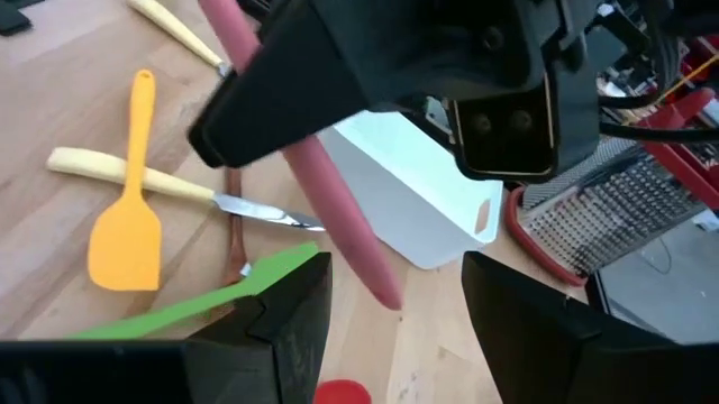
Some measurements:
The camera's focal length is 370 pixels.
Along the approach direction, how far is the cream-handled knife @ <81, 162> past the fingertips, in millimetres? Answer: Approximately 153 mm.
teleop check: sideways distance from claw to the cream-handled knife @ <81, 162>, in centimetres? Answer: Approximately 20.8 cm to the left.
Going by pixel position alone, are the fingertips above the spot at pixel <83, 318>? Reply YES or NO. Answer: YES.
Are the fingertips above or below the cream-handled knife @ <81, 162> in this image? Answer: The fingertips appear below the cream-handled knife @ <81, 162> in the image.
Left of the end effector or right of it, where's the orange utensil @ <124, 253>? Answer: Confirmed: left.
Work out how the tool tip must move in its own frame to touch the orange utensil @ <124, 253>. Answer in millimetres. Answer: The gripper should go 160 mm to the left, 52 mm down and 106 mm forward.
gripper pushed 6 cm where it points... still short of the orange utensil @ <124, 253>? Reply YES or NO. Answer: YES
